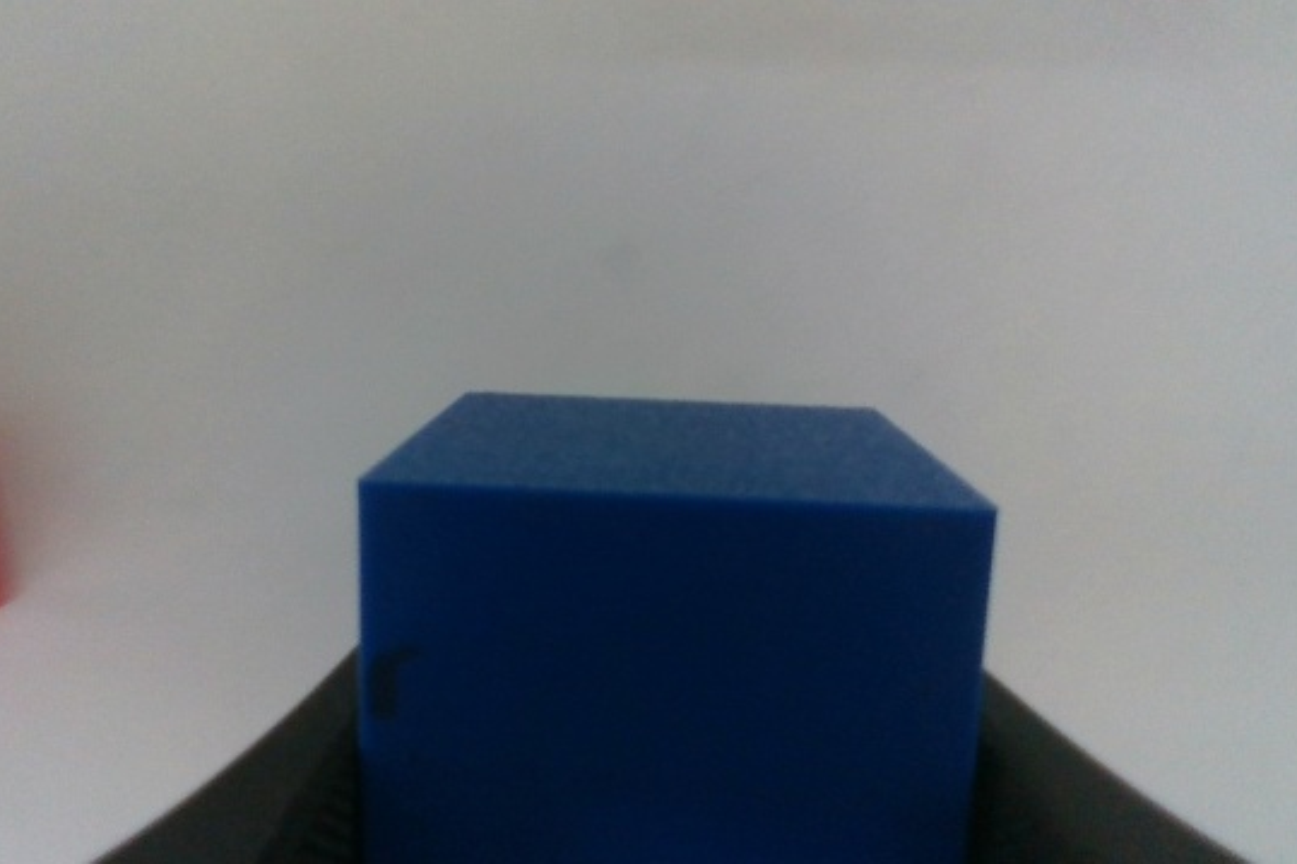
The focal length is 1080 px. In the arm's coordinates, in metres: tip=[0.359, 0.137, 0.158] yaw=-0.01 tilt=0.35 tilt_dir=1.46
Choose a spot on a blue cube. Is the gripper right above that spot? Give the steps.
Blue cube: at (662, 648)
Where the gripper would land: (643, 730)
Offset right in the image ~ 0.000 m
Offset up in the image ~ 0.014 m
Image right, in the arm's axes = (cos(yaw), sin(yaw)) = (cos(-0.01), sin(-0.01)) = (1.000, -0.010)
Image up, in the arm's axes = (-sin(yaw), cos(yaw)) = (0.010, 1.000)
Move = offset right * image right + offset up * image up = 0.000 * (1.000, -0.010) + 0.014 * (0.010, 1.000) = (0.000, 0.014) m
New position = tip + move = (0.359, 0.137) + (0.000, 0.014) = (0.359, 0.151) m
Length of the move = sqrt(0.000**2 + 0.014**2) = 0.014 m
Lined up (within 0.02 m)? 0.014 < 0.02, so yes
